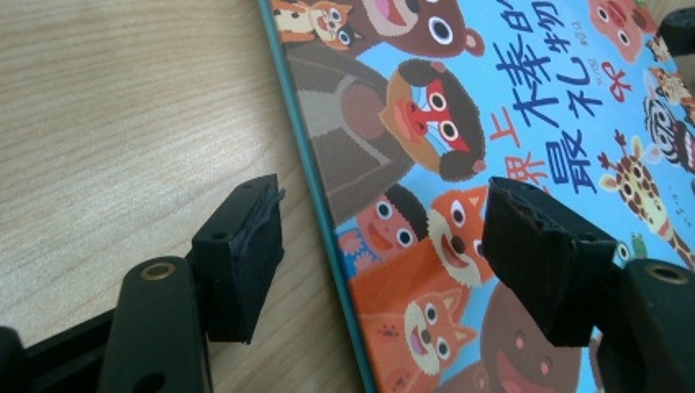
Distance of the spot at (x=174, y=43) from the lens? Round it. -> 11cm
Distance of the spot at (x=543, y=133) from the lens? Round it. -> 14cm
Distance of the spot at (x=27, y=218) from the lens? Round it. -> 8cm
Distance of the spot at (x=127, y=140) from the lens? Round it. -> 10cm
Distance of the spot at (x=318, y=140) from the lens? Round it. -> 10cm
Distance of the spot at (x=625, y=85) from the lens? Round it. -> 18cm
